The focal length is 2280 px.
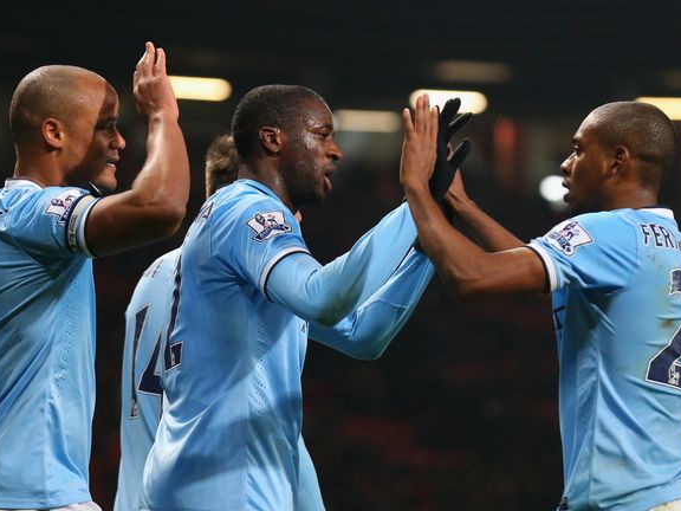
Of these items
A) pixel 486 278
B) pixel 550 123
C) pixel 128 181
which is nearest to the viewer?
pixel 486 278

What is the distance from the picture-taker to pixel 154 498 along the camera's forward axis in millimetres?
7041

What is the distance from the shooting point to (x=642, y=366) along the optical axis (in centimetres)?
707

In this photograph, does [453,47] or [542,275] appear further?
[453,47]

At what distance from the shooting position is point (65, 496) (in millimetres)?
6679

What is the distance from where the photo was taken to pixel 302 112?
7769mm

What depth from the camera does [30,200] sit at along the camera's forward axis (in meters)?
6.76

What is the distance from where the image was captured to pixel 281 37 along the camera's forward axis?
32399mm

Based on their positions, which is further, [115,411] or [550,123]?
[550,123]

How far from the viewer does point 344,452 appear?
24955 mm

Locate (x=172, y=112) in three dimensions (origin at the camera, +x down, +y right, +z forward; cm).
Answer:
(-43, -51, 682)

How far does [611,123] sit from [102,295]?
69.6 ft

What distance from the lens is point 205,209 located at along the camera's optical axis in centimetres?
742

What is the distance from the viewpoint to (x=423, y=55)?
33516 millimetres

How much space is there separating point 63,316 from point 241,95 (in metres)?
28.3

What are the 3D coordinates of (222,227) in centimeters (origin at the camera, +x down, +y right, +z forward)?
(-9, -37, 713)

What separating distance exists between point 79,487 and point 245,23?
24.9m

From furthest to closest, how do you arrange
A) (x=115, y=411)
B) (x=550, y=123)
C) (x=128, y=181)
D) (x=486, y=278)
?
(x=550, y=123)
(x=128, y=181)
(x=115, y=411)
(x=486, y=278)

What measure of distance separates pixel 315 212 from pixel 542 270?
2459 cm

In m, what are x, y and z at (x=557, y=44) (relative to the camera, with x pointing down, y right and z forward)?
(-3.04, 3.13, 32.85)

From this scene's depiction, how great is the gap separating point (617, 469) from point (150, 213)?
1737 millimetres

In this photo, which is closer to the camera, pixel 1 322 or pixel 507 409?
pixel 1 322

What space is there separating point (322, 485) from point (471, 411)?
3562 millimetres
